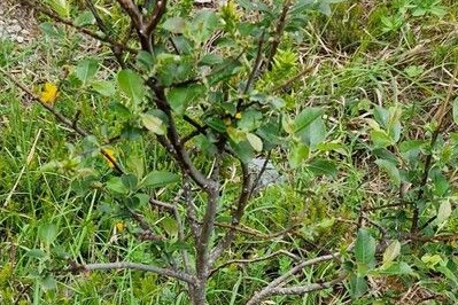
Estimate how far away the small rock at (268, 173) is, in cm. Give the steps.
Edge pixels: (257, 157), (272, 185)
Actual span ≈ 12.7 cm
Span in pixels = sqrt((272 - 257)^2 + (185 - 157)^2) = 32 px
Focal length ≈ 860 px
Distance from the camera = focal length * actual span / span in pixels = 860 * 12.7 / 32 = 341.3 cm
